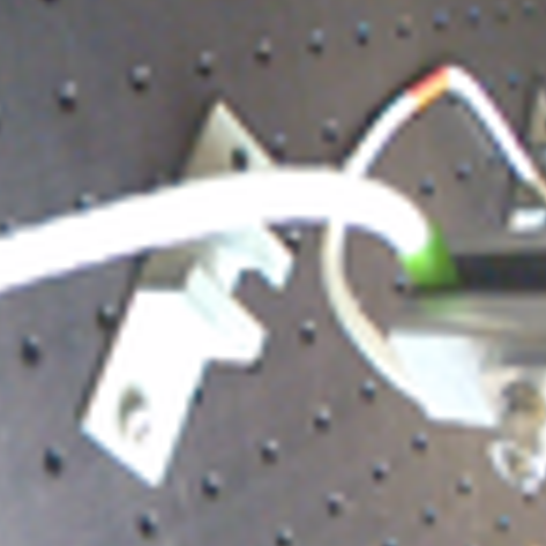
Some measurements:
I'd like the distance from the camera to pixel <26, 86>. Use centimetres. The distance between the lens and pixel <26, 86> is 21.4 centimetres.
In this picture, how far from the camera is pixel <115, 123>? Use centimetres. The distance from the camera to pixel <115, 123> is 23.2 centimetres.
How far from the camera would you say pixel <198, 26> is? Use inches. The range from the camera to pixel <198, 26> is 9.9 inches.
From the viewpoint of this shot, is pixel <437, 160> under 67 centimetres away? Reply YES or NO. YES
